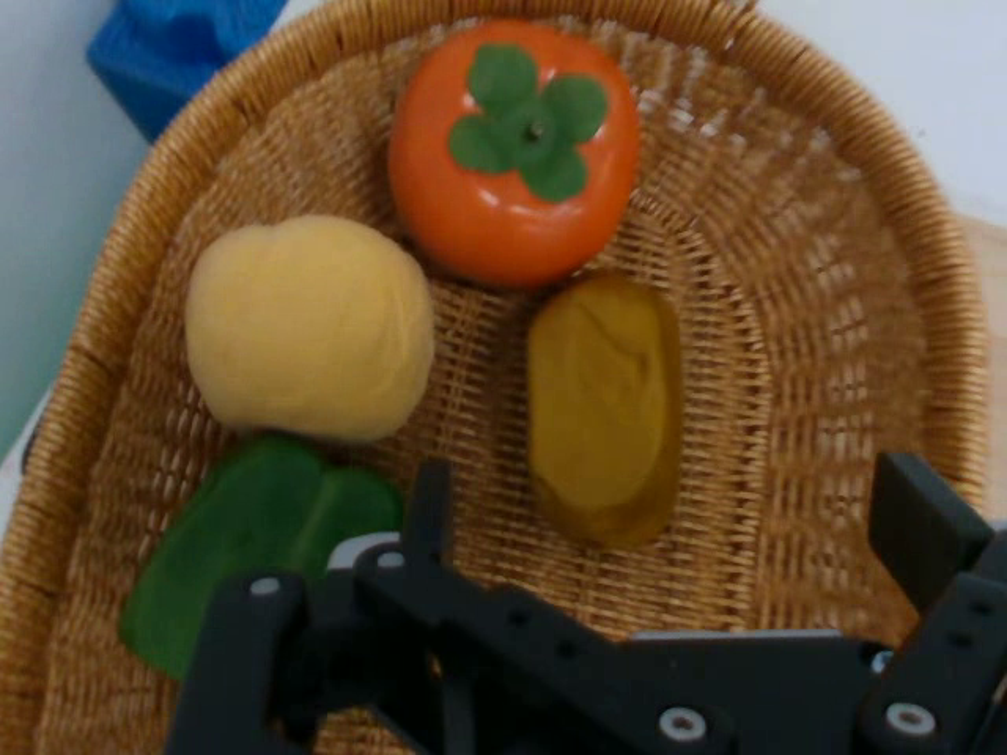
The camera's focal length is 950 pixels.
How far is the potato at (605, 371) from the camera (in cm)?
30.7
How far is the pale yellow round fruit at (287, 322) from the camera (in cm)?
29.1
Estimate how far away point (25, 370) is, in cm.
53.4
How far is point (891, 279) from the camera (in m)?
0.307
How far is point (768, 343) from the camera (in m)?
0.347
